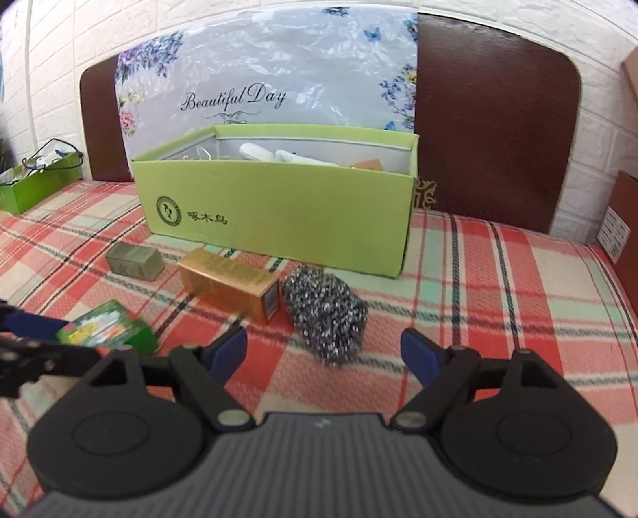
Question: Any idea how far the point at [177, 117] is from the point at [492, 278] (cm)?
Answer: approx 46.6 cm

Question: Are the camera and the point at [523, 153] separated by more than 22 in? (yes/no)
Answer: No

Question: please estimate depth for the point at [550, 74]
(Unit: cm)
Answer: It's roughly 22.2 cm from the lens.

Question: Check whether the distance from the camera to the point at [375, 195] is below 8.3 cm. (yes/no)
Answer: No

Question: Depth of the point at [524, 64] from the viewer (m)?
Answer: It's roughly 0.229 m from the lens.

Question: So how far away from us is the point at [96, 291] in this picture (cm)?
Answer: Its depth is about 23.0 cm.

